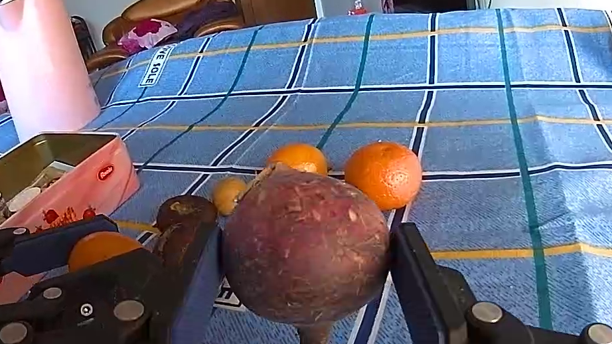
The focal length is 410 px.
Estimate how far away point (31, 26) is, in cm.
43.4
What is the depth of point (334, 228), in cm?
9.8
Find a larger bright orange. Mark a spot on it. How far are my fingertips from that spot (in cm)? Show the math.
Where the fingertips would meet: at (307, 238), depth ≈ 12.9 cm
Larger bright orange: at (385, 171), depth ≈ 22.6 cm
Ahead = object depth − fingertip depth = 22.6 − 12.9 = 9.7 cm
Right of the fingertips ≈ 4.5 cm
Down from the fingertips ≈ -1.1 cm
Total distance = √(ahead² + right² + down²) = √(9.7² + 4.5² + (-1.1)²) = 10.7 cm
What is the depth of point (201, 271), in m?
0.092
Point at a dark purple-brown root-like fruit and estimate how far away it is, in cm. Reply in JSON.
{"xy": [305, 242], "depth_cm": 9.7}
